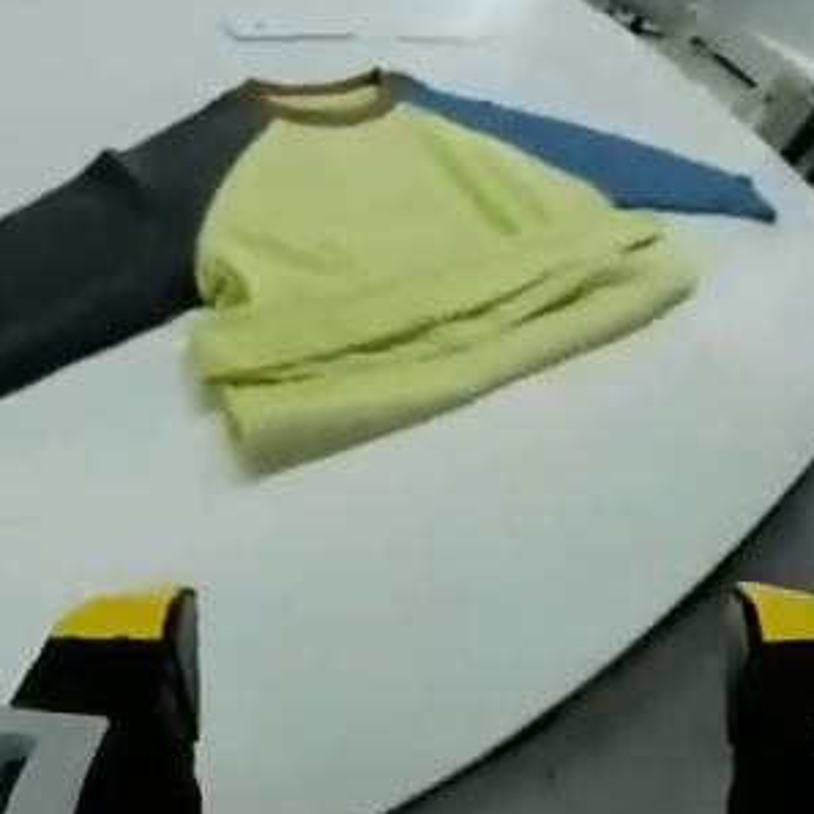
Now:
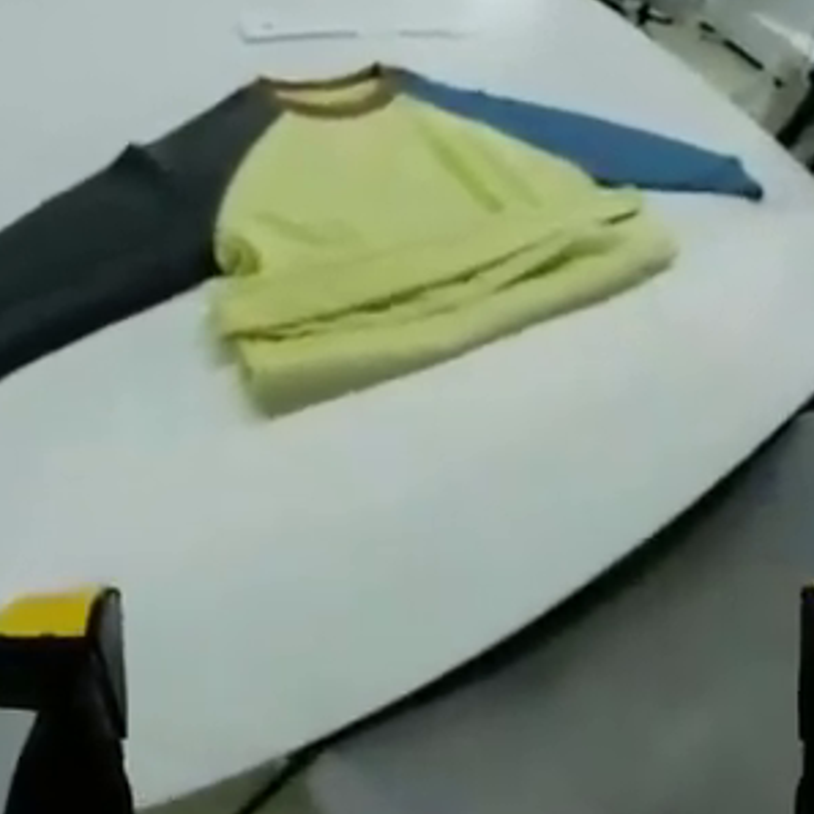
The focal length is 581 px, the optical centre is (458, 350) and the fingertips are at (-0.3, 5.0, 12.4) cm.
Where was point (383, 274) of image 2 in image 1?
[386, 307]
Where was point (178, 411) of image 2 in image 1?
[156, 464]
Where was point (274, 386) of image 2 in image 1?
[264, 438]
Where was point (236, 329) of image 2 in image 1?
[221, 370]
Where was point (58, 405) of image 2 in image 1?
[22, 451]
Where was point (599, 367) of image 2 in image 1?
[623, 412]
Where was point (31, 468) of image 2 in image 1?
out of view
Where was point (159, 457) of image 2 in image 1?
[132, 523]
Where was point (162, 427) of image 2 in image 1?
[135, 486]
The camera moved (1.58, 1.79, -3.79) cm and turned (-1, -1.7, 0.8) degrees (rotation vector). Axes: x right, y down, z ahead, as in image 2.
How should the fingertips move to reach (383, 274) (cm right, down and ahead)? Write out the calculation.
Same point in image 1: (386, 307)
Lens distortion: small
Without the rotation = (386, 307) rotated by (1, 1.7, -0.8) degrees = (403, 298)
Disparity in y = 298 - 274 = 24 px
Pixels from centre = 298 - 350 = -52 px
Depth = (focal length * move down - pixels from centre * move ahead) / disparity = (581 * 1.79 - (-52) * (-3.79)) / 24 = (1039.99 - 197.08) / 24 = 842.91 / 24 = 35.1 cm
Right of the camera = (x - centre x) * depth / focal length = (383 - 458) * 35.1 / 581 = -4.5 cm
Down from the camera = (y - centre y) * depth / focal length = (274 - 350) * 35.1 / 581 = -4.6 cm
Offset = (right, down, depth) - fingertips = (-4.5, -4.6, 35.1) - (-0.3, 5.0, 12.4) = (-4.2, -9.6, 22.7) cm
Is that point where the fingertips would close? no
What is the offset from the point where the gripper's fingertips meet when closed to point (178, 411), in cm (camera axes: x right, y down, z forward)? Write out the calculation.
Same point in image 1: (156, 464)
Lens distortion: too large to triangulate
Estimated depth: about 26.7 cm
Right of the camera: about -14.1 cm
Down from the camera: about 3.0 cm
Offset = (right, down, depth) - fingertips = (-14.1, 3.0, 26.7) - (-0.3, 5.0, 12.4) = (-13.8, -2.0, 14.3) cm
Is that point where the fingertips would close? no
